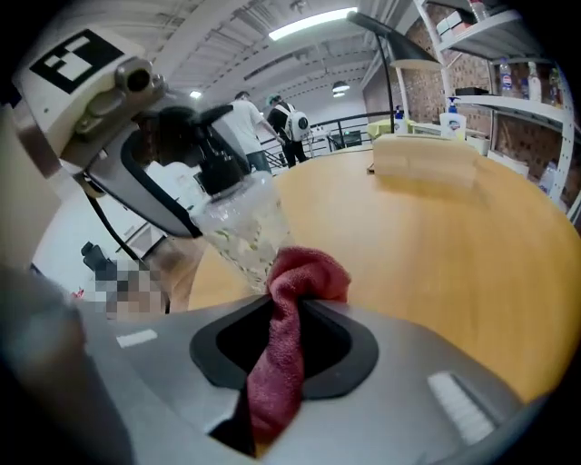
<question>Compare the depth of the spot at pixel column 275, row 162 and the red cloth near column 305, row 273. Which is farther?</question>
<answer>The spot at pixel column 275, row 162.</answer>
<question>Could you estimate how far the spot at pixel column 243, row 166 is from the camera? Report lengths in cm.</question>
<answer>10.3 cm.</answer>
<question>Please report the distance between the lens and the spot at pixel column 392, row 247. Report lengths in cm.</question>
<answer>13.0 cm.</answer>
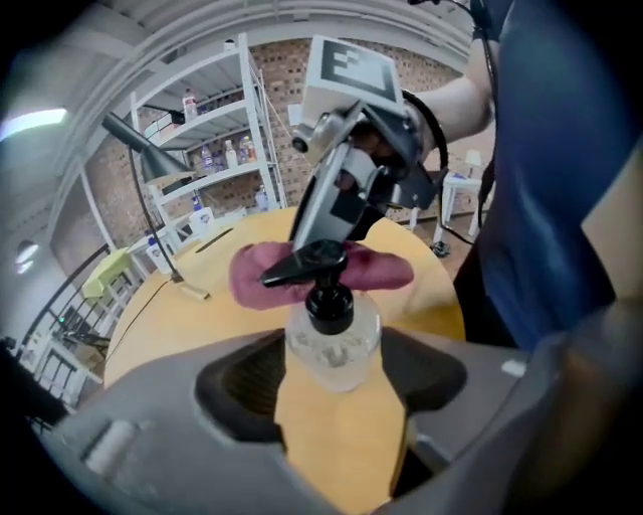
<question>Compare the depth of the spot at pixel column 430, row 305 and the spot at pixel column 247, row 217. Which is farther?</question>
<answer>The spot at pixel column 247, row 217.</answer>
<question>Could you estimate how far the spot at pixel column 195, row 295 is from the camera? Report lengths in cm.</question>
<answer>26.5 cm.</answer>
<question>Please report the distance between the lens and the spot at pixel column 344, row 152. Report lengths in cm.</question>
<answer>8.2 cm.</answer>
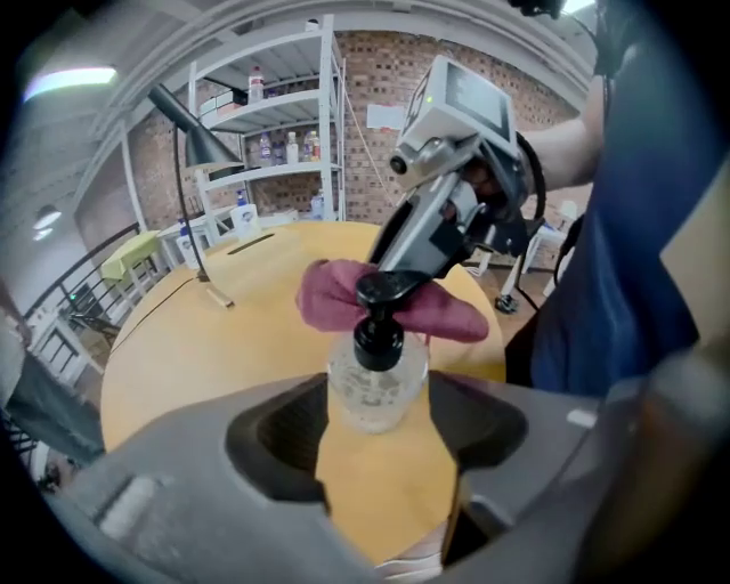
<question>Compare the depth of the spot at pixel column 390, row 229 and the spot at pixel column 230, row 297. Which is farther?</question>
<answer>The spot at pixel column 230, row 297.</answer>
<question>Could you estimate how far the spot at pixel column 270, row 252 is from the camera? Report lengths in cm.</question>
<answer>34.0 cm.</answer>
<question>Please report the distance between the lens and the spot at pixel column 306, row 217. Report lengths in cm.</question>
<answer>122.4 cm.</answer>
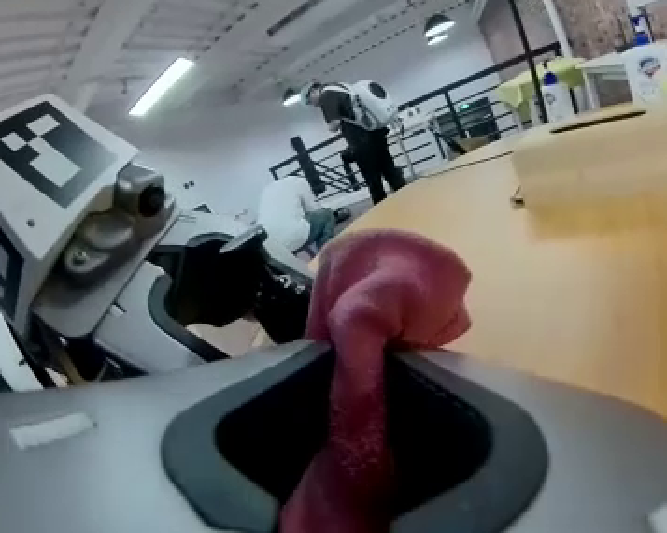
<question>Compare the depth of the red cloth near column 378, row 287 and the spot at pixel column 464, row 25. Which is farther?</question>
<answer>The spot at pixel column 464, row 25.</answer>
<question>Could you estimate how far the spot at pixel column 589, row 85 is from the camera? Report lengths in cm.</question>
<answer>113.3 cm.</answer>
<question>Please report the distance between the lens and the spot at pixel column 105, row 199. Report lengths in cm.</question>
<answer>11.7 cm.</answer>
